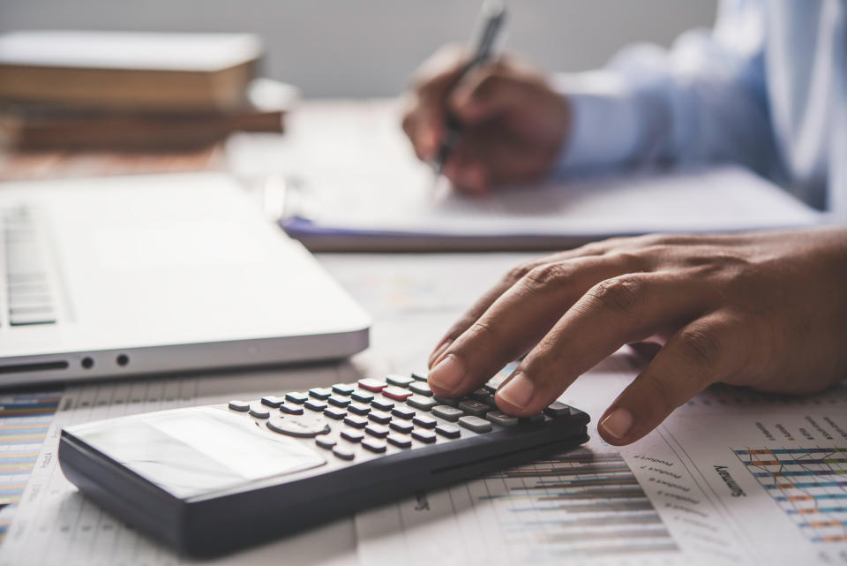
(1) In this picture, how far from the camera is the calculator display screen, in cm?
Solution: About 35.0 centimeters
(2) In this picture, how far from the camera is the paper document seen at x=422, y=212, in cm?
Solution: About 67.4 centimeters
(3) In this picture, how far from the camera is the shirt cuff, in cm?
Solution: About 81.5 centimeters
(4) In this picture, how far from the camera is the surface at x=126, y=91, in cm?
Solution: About 85.8 centimeters
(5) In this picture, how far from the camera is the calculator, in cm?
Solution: About 34.9 centimeters
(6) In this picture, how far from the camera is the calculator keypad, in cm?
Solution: About 37.5 centimeters
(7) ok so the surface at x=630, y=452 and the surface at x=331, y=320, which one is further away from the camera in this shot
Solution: The surface at x=331, y=320
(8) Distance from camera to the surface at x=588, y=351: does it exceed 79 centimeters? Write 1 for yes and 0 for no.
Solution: 0
